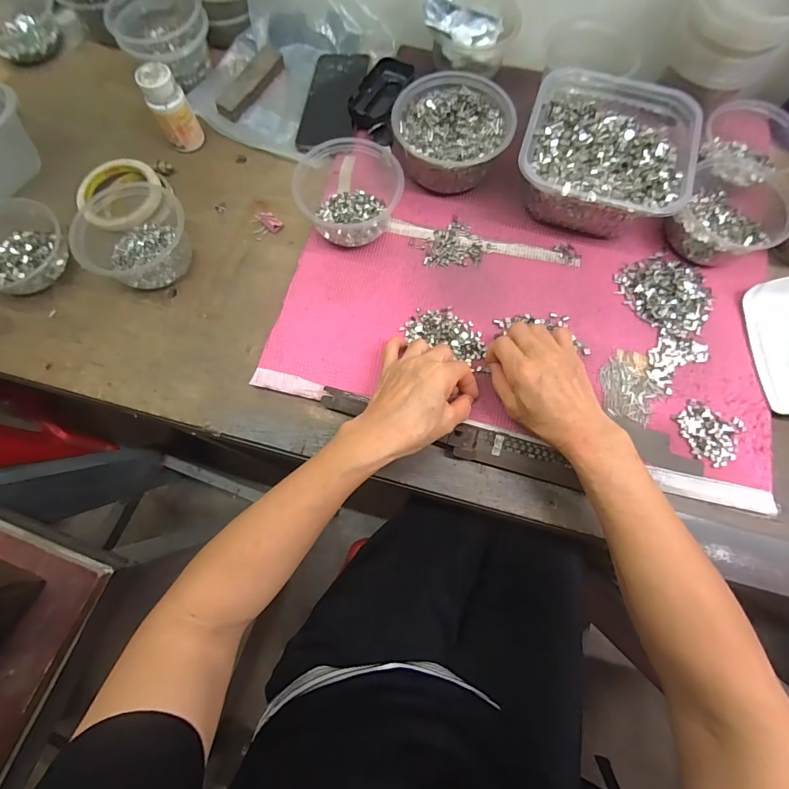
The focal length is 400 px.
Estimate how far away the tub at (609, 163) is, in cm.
45.7
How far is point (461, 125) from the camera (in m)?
0.441
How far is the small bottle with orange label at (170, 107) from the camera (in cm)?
48.8
